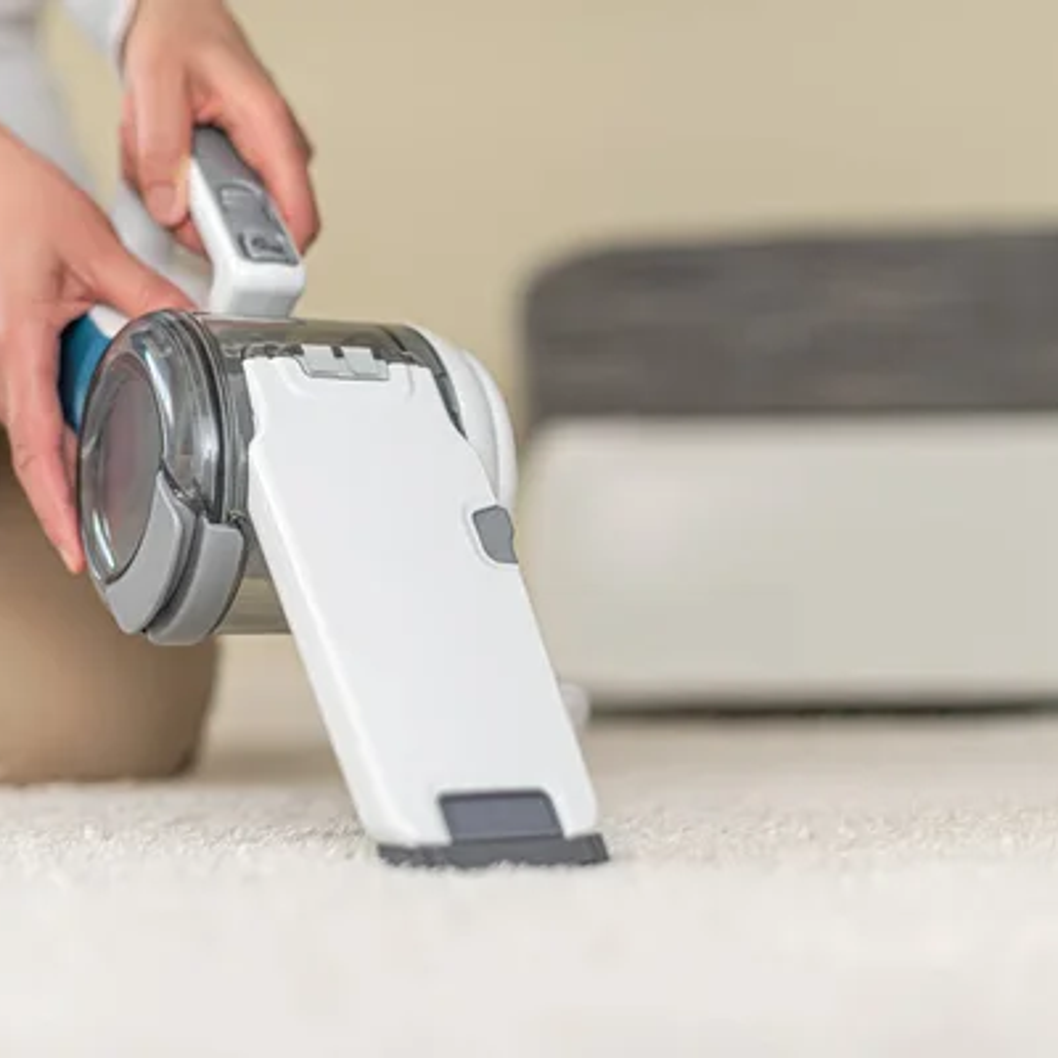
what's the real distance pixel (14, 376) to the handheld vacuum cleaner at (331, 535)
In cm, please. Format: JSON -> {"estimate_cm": 24}
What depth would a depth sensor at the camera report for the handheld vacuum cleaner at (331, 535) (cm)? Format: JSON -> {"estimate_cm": 149}
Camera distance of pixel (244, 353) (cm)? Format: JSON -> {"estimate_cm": 154}
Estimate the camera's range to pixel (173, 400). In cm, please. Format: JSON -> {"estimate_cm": 154}
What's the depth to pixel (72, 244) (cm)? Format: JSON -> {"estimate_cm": 167}
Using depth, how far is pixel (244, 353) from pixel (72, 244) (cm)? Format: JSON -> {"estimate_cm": 17}
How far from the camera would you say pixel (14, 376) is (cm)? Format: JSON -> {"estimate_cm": 166}
